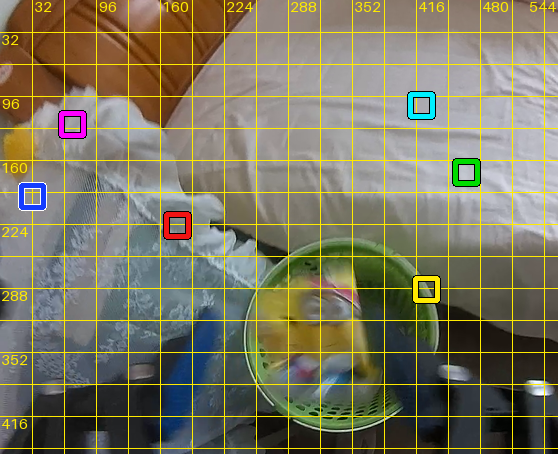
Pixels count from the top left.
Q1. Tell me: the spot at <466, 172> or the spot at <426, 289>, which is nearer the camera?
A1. the spot at <426, 289>

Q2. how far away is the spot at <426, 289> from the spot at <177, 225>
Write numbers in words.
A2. thirty-one centimetres

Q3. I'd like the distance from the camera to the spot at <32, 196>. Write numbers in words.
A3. thirty centimetres

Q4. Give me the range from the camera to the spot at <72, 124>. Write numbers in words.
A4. twenty-eight centimetres

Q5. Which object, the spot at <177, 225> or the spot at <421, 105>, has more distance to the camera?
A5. the spot at <421, 105>

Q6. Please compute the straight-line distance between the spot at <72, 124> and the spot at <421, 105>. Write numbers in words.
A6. fifty-seven centimetres

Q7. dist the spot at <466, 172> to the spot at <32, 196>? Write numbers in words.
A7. sixty-three centimetres

